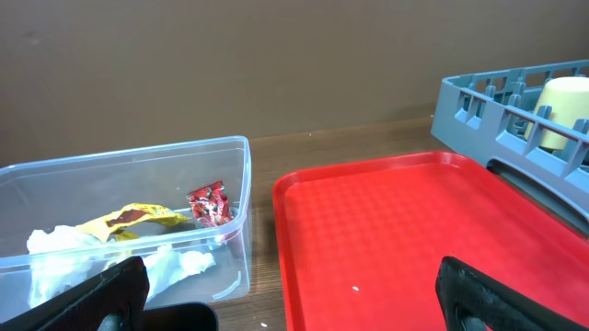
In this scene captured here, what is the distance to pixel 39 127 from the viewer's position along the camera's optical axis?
1.855ft

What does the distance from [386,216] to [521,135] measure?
213 millimetres

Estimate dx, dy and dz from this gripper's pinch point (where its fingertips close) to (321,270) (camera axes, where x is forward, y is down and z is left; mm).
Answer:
(210, 73, -29)

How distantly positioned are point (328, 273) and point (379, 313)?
0.062m

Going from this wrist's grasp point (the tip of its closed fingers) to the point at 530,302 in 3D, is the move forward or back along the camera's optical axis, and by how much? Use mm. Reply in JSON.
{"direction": "back", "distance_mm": 31}

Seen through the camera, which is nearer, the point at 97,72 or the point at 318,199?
the point at 318,199

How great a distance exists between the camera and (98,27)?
49.8 centimetres

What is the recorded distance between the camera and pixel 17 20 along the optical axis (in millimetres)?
482

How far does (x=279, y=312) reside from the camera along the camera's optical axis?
0.273 meters

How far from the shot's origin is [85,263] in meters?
0.229

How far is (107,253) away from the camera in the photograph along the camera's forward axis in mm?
224

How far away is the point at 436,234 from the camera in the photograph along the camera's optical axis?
33.4cm

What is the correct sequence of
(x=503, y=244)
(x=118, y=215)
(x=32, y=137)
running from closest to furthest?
(x=503, y=244), (x=118, y=215), (x=32, y=137)

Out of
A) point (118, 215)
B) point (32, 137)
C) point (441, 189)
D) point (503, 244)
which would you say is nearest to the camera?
point (503, 244)

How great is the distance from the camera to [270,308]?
0.277m

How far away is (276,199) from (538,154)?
323 millimetres

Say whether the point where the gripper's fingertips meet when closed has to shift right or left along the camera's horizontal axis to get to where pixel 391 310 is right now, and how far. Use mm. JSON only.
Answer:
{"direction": "right", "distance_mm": 86}

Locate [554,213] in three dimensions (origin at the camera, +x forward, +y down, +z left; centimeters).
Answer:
(33.8, 5.4, -29.7)

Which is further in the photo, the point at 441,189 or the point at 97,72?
the point at 97,72

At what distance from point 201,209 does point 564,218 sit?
42.8 cm

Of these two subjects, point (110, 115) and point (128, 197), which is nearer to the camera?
point (128, 197)

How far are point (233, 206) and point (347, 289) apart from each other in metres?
0.200

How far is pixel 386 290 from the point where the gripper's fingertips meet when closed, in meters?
0.219

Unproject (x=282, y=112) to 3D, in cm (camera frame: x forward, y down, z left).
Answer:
(60.5, -10.9, 2.6)

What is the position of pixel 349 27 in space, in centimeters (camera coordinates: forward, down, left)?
(54.1, -25.3, -9.9)

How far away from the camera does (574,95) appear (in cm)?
37.7

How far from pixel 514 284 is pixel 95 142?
2.291 ft
